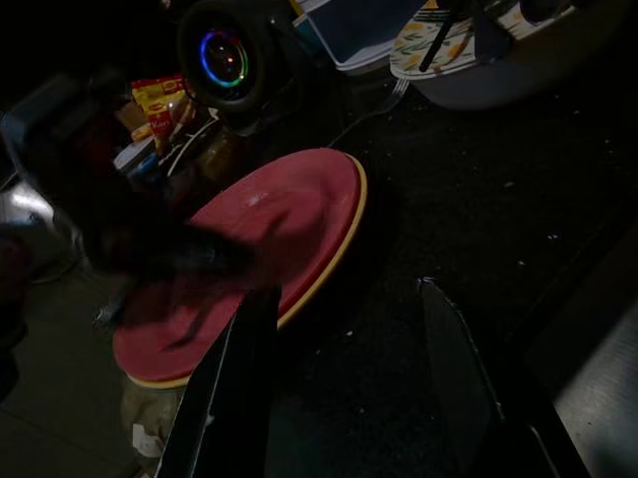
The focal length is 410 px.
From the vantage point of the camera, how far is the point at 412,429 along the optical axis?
14.8cm

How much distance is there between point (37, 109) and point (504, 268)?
237 millimetres

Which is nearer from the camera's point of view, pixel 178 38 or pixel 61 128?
pixel 61 128

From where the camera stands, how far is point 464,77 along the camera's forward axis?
0.769 ft

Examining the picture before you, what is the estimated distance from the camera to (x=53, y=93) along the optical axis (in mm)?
209

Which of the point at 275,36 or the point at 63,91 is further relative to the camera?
the point at 275,36

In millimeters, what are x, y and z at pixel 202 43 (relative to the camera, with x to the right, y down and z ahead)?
(-143, -240, 494)

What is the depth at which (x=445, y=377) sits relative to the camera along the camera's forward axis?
9.0cm

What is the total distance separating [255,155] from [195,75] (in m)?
0.128

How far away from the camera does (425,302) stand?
11.1 cm

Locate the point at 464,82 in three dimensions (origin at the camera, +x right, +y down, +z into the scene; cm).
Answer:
(8.6, -9.3, 23.9)

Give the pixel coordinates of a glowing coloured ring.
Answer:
(228,58)

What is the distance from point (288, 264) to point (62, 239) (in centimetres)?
13.5

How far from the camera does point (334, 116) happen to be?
0.444m

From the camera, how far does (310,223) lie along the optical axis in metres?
0.274

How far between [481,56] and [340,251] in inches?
4.97

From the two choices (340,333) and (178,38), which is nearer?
(340,333)

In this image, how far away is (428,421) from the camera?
0.147m
